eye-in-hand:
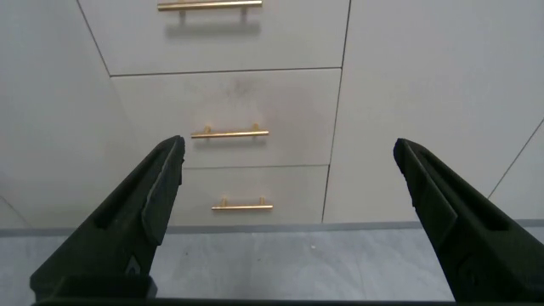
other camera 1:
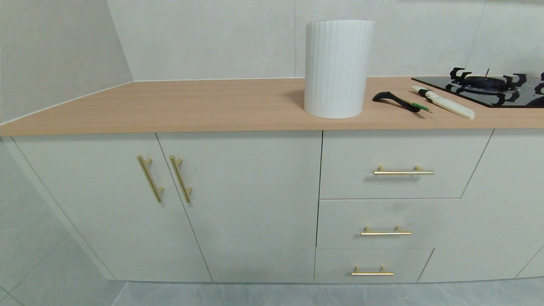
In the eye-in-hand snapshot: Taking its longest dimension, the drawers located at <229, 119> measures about 41.1 cm.
